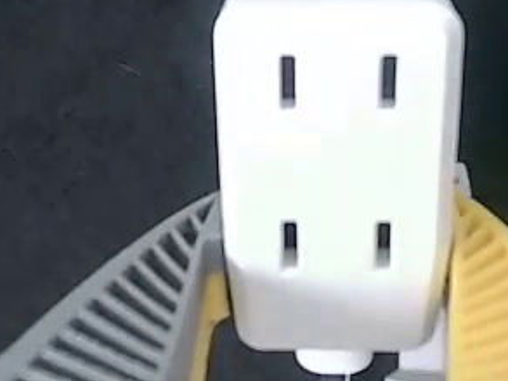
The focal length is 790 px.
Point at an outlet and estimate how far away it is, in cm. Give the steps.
Position in the image: (338, 71)
Opposite edges: (219, 164), (455, 164)
Size in pixels = 455 - 219 = 236 px
True size ≈ 3.1 cm
Distance = focal length × true size / size in pixels = 790 × 3.1 / 236 = 10.4 cm
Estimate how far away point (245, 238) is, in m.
0.109
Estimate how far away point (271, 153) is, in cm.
10.4
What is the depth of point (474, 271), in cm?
10.6
